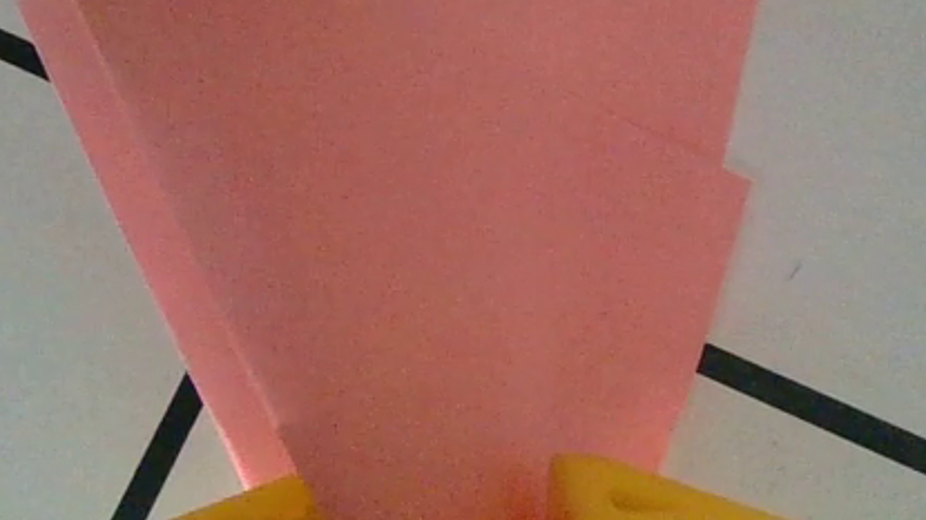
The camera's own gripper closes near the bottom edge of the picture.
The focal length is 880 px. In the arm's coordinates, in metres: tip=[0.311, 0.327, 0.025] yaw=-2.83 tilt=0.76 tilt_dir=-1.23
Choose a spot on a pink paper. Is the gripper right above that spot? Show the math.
Pink paper: pixel (371, 271)
Where the gripper would land: (456, 506)
Gap right in the image ≈ -0.009 m
Gap up in the image ≈ 0.025 m
Image right, in the arm's axes = (cos(yaw), sin(yaw)) = (cos(-2.83), sin(-2.83)) = (-0.952, -0.307)
Image up, in the arm's axes = (-sin(yaw), cos(yaw)) = (0.307, -0.952)
Move = gap right × image right + gap up × image up = -0.009 × (-0.952, -0.307) + 0.025 × (0.307, -0.952) = (0.016, -0.021) m
Target = tip + move = (0.311, 0.327) + (0.016, -0.021) = (0.327, 0.306) m
Length of the move = √(0.016² + (-0.021)²) = 0.026 m
Lined up (within 0.02 m)? 0.026 ≥ 0.02, so no
